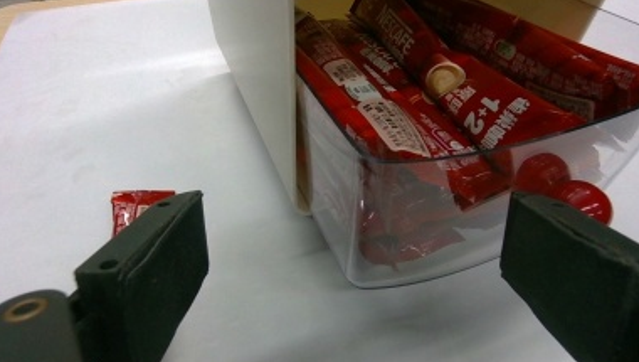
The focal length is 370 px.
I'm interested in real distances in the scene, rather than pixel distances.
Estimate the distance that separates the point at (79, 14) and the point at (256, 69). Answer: 27.9 cm
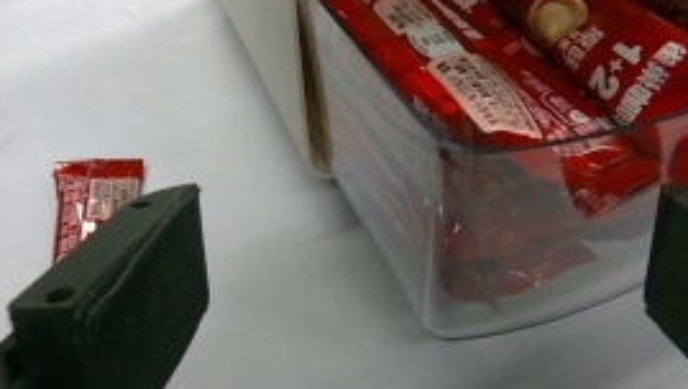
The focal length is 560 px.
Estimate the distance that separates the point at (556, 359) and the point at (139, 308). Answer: 10.9 cm
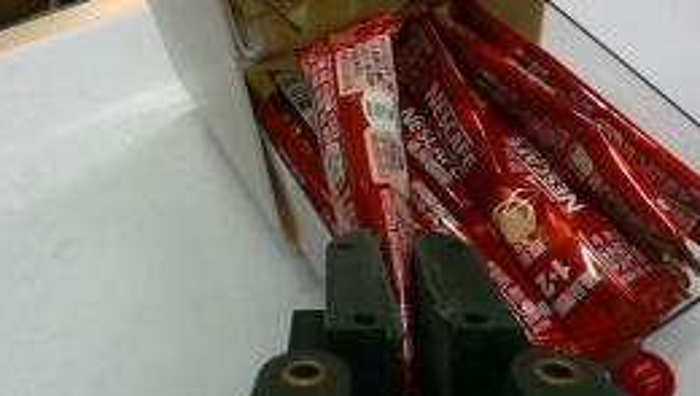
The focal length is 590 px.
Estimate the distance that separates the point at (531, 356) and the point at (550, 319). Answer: 11.4 cm
